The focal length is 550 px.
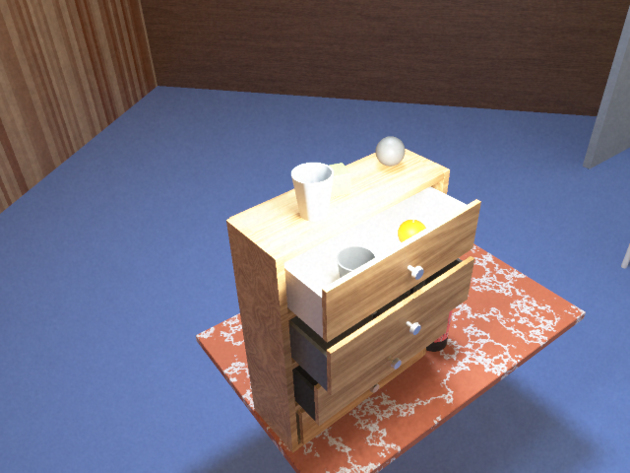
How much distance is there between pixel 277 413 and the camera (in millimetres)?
1339

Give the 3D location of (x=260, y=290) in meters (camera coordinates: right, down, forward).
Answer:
(-0.110, 0.108, 1.114)

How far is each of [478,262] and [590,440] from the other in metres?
0.849

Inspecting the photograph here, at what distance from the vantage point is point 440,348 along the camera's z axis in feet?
5.283

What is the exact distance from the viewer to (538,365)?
94.61 inches

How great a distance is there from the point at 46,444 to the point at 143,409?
14.66 inches

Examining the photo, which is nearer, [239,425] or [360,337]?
[360,337]

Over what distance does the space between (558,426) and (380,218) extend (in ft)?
4.701

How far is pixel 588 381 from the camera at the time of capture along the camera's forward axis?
7.627ft

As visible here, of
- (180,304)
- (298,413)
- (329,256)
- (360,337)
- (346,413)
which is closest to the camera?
(360,337)

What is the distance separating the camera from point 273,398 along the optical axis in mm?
1318

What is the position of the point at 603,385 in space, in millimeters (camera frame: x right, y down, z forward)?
(1203, 621, 2306)

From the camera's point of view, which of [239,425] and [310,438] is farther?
[239,425]

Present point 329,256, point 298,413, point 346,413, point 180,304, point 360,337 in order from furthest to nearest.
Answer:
point 180,304, point 346,413, point 298,413, point 329,256, point 360,337

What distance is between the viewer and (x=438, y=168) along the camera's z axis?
4.093 ft

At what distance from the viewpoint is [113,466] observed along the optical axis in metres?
2.073

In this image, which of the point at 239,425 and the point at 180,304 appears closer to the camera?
the point at 239,425

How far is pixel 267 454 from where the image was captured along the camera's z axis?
2.095 metres

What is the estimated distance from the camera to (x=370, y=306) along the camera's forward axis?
107.6 cm

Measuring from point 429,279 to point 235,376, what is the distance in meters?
0.610

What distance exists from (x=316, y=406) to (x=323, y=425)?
0.207 m

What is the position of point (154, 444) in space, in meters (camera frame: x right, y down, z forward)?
(-0.622, 0.805, 2.142)

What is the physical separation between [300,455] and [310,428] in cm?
7.9
